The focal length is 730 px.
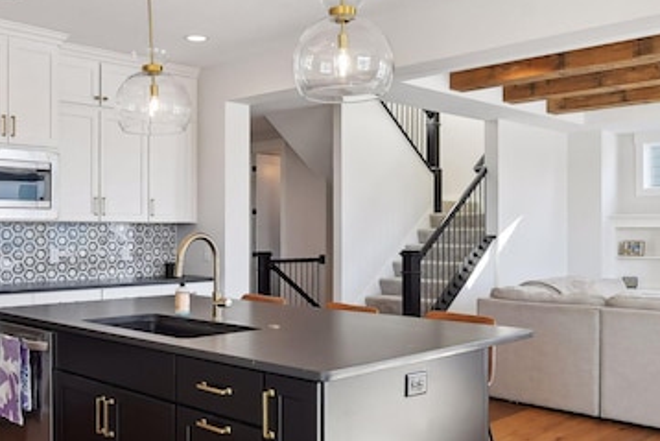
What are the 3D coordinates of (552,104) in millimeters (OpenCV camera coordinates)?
(2241, -1172, 7590)

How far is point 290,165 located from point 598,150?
366cm

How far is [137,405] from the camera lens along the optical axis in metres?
2.75

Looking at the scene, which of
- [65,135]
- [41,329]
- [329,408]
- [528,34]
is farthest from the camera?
[65,135]

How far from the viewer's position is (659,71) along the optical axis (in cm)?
604

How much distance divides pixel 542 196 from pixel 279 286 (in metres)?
3.20

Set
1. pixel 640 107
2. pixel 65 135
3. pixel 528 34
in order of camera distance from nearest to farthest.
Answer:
1. pixel 528 34
2. pixel 65 135
3. pixel 640 107

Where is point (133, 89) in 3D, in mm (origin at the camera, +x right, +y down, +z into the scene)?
(-947, -629, 3507)

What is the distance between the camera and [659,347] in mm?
4679

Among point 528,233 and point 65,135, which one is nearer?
point 65,135

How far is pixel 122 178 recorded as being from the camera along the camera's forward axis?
5664 millimetres

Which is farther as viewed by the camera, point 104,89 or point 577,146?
point 577,146

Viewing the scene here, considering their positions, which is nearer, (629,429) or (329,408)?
(329,408)

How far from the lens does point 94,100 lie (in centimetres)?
550

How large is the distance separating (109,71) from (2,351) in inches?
111

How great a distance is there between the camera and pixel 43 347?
3.21 m

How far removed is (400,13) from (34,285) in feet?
10.1

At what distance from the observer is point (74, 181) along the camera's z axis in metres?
5.35

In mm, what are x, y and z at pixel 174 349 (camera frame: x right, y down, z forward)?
(-537, 445, 2494)

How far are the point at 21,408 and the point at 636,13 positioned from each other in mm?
3527

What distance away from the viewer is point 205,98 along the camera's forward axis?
20.2 ft

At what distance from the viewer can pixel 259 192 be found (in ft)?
34.3

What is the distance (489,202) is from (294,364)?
5795 mm
